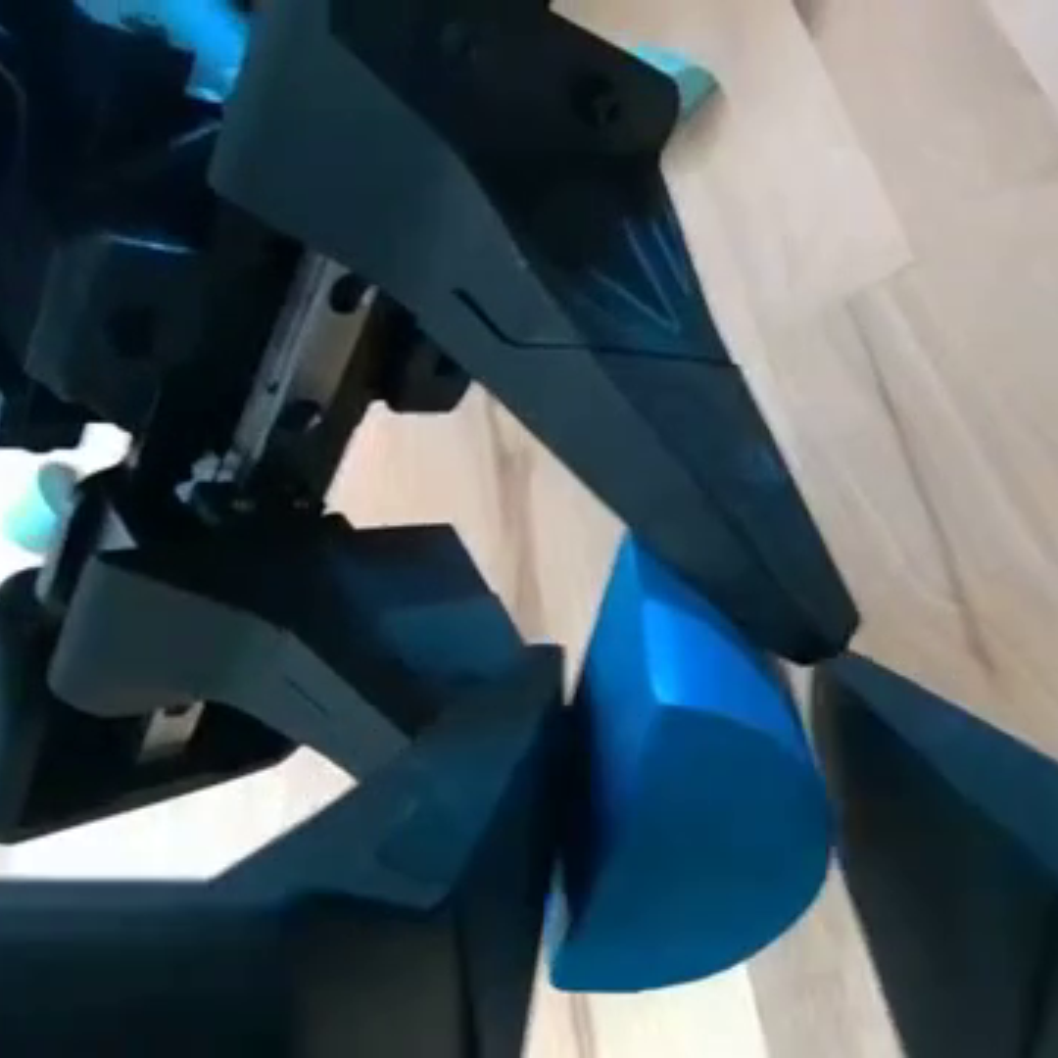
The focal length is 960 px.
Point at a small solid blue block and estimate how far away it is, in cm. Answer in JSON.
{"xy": [697, 847], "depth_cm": 7.7}
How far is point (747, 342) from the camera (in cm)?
27.5
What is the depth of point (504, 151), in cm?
10.5
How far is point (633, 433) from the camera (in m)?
0.088
